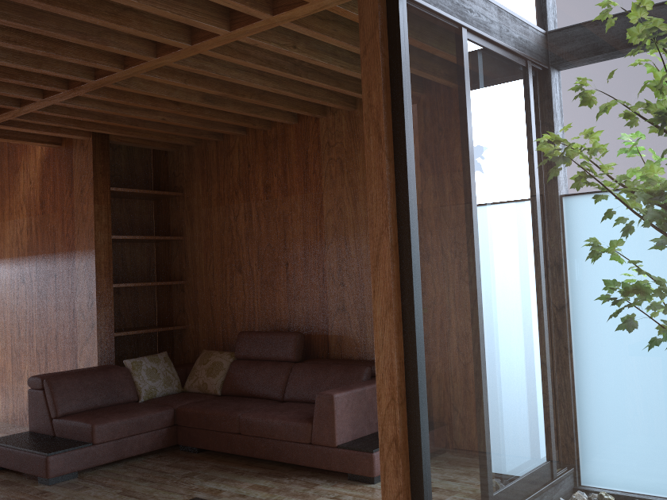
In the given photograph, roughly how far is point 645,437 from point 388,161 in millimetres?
1323

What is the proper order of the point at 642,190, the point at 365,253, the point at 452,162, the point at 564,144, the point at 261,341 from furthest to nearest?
1. the point at 261,341
2. the point at 365,253
3. the point at 452,162
4. the point at 564,144
5. the point at 642,190

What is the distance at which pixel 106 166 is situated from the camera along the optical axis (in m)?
5.58

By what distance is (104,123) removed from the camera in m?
5.04

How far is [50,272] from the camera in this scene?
19.3 ft

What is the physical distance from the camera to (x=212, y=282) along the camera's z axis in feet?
19.3

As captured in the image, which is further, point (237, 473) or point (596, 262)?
point (237, 473)

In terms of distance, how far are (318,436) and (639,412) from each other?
2245mm

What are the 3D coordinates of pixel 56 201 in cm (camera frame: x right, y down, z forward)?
(-224, -39, 582)

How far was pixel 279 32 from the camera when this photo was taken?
3.53 metres

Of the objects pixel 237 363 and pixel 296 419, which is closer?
pixel 296 419

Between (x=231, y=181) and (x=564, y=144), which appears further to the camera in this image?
(x=231, y=181)

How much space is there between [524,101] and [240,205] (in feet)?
11.6

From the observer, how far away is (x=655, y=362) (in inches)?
84.4

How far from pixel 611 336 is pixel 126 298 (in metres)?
4.73

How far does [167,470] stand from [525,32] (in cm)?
336

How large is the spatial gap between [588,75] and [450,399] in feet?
4.11

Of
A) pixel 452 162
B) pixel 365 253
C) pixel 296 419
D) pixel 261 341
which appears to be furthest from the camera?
pixel 261 341

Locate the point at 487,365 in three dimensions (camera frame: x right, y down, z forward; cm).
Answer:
(55, 42, 252)

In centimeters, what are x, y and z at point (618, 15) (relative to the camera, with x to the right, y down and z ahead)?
(92, -76, 221)

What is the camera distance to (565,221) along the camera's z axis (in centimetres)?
233

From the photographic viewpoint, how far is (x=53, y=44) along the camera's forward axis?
11.5ft

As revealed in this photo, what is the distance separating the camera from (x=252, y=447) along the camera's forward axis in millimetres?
4425
